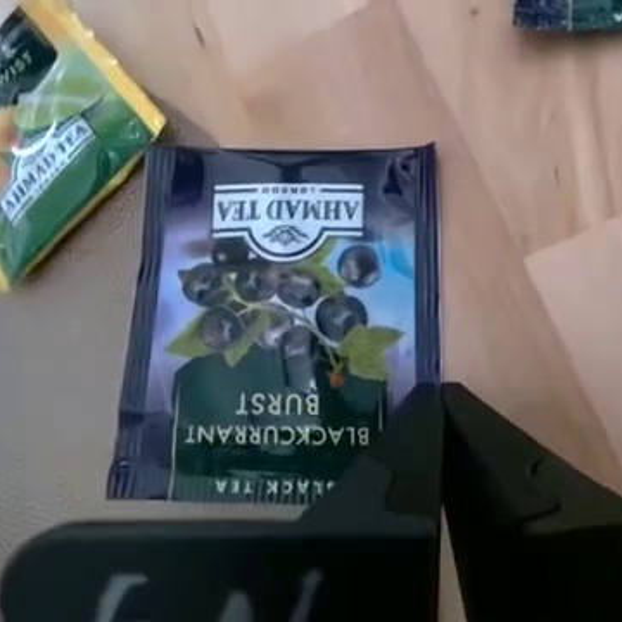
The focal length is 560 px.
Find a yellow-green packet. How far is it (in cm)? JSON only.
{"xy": [37, 130], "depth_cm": 14.3}
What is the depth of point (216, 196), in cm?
11.9
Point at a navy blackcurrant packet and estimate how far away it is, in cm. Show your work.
Pixel: (284, 344)
Endpoints: (273, 151), (273, 501)
Apparent span = 501 - 151 = 350 px
Real span: about 7.2 cm
Depth = focal length * real span / apparent span = 560 * 7.2 / 350 = 11.5 cm
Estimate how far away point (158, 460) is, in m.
0.107
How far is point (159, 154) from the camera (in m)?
0.132
